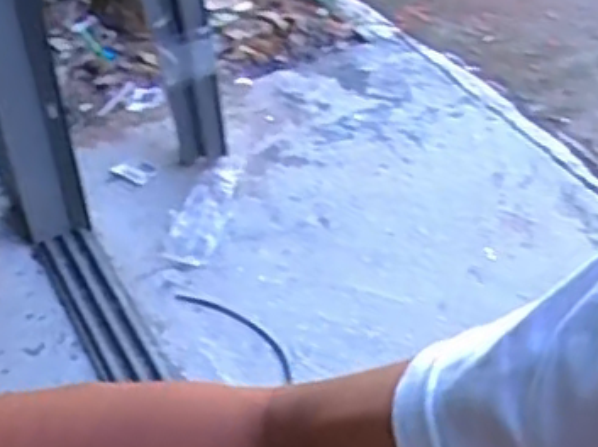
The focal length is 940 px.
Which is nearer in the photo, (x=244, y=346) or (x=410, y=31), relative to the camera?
(x=244, y=346)

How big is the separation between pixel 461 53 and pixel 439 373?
90.70 inches

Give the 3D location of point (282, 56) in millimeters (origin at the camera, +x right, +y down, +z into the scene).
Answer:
(-46, -450, 2516)

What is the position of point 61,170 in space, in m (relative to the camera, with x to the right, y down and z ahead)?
(-0.505, -0.115, 2.014)

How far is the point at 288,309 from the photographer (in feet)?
6.435

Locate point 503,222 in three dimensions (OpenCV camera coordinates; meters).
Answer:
(0.457, -0.002, 2.091)

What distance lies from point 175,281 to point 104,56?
0.810 m

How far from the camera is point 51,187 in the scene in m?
2.032

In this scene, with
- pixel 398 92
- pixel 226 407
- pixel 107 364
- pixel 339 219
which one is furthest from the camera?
pixel 398 92

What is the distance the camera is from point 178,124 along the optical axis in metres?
2.285

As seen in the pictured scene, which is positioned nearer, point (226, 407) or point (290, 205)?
point (226, 407)

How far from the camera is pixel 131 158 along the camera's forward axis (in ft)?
7.544

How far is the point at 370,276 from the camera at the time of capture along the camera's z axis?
6.617 feet

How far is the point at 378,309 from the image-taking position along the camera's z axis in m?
1.960

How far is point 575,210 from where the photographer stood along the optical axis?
210.9cm

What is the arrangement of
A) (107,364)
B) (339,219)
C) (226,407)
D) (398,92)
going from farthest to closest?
1. (398,92)
2. (339,219)
3. (107,364)
4. (226,407)

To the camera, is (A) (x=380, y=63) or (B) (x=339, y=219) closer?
(B) (x=339, y=219)

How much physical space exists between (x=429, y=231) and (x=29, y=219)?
88.2 cm

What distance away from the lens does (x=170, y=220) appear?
212.7 cm

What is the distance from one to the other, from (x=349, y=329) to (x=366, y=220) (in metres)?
0.297

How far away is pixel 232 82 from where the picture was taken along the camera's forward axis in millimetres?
2407

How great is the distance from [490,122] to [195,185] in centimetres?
73.0

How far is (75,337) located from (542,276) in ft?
3.171
